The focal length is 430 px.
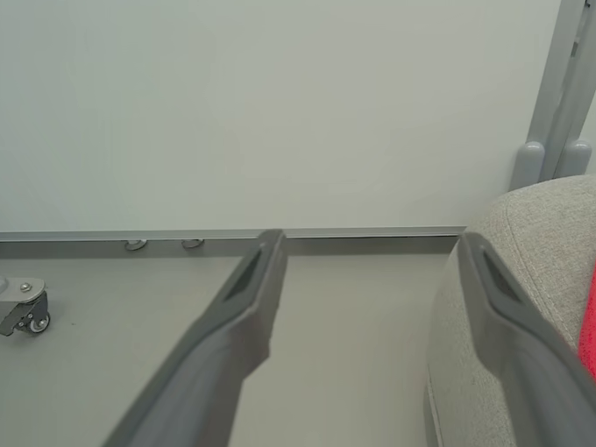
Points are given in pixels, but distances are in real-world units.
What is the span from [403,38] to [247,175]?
0.298 metres

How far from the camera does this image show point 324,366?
1.965ft

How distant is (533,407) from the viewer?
6.3 cm

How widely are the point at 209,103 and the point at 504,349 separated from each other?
1.863 feet

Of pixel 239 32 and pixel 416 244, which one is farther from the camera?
pixel 416 244

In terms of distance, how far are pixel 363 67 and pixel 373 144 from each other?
11.3cm

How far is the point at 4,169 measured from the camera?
69.1 cm

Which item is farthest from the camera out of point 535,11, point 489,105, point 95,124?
point 95,124

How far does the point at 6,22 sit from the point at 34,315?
15.78 inches

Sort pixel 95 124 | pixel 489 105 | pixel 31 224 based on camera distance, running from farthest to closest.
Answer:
pixel 31 224 > pixel 95 124 > pixel 489 105

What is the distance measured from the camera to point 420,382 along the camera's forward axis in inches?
22.08

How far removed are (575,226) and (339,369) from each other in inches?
15.51

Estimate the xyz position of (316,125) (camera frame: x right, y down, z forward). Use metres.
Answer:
(0.026, -0.135, 0.595)

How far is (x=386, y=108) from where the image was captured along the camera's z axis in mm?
569

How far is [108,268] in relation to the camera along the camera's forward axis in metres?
0.802

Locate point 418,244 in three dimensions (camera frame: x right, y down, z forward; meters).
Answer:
(0.221, 0.039, 0.772)

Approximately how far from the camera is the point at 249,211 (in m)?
0.701

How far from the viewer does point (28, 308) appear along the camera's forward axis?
67.0 centimetres

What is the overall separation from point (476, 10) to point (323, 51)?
190 mm

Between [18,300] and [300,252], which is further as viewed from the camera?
[300,252]

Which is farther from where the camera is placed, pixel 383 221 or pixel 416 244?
pixel 416 244

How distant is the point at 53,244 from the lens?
2.849 feet

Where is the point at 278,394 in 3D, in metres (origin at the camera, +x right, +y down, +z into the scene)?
(-0.024, 0.223, 0.575)
